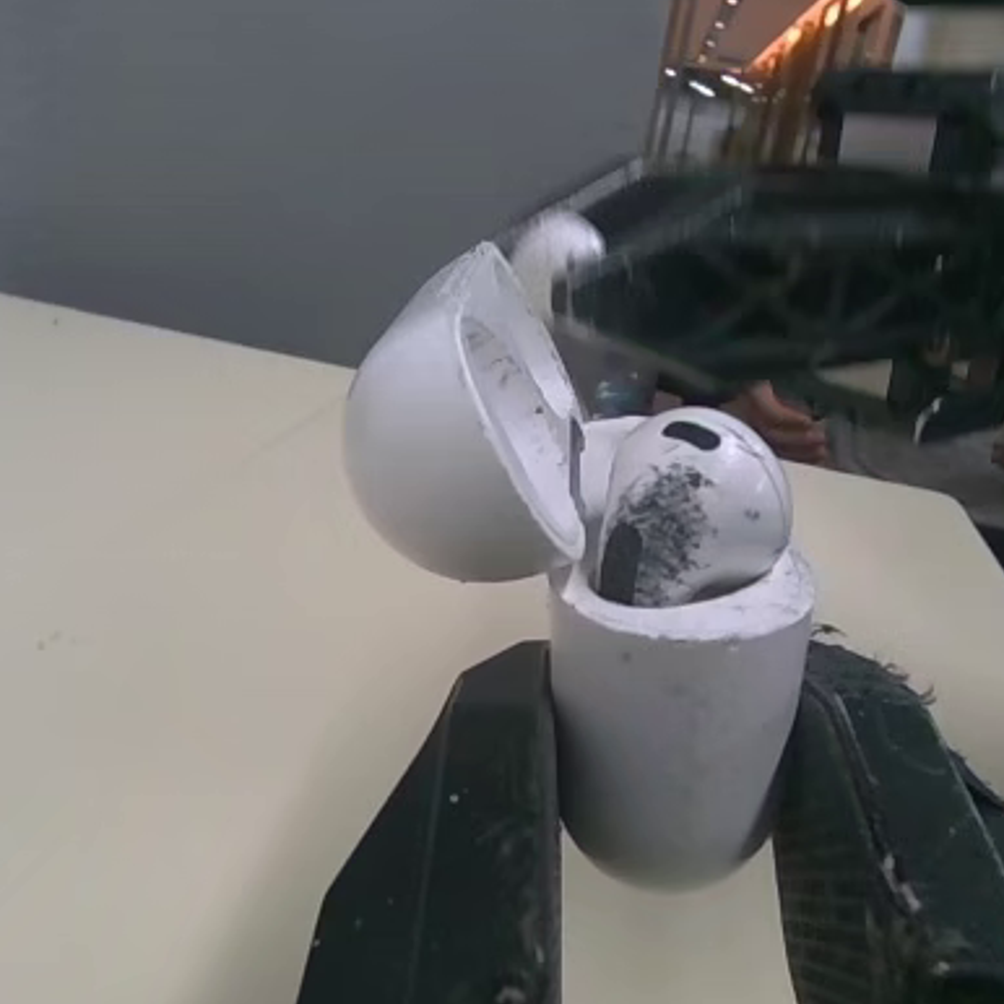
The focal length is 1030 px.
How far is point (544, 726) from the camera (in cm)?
7.5
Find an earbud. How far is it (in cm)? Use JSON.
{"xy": [698, 511], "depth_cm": 7.4}
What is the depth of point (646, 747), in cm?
7.5
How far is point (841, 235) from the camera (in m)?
0.154
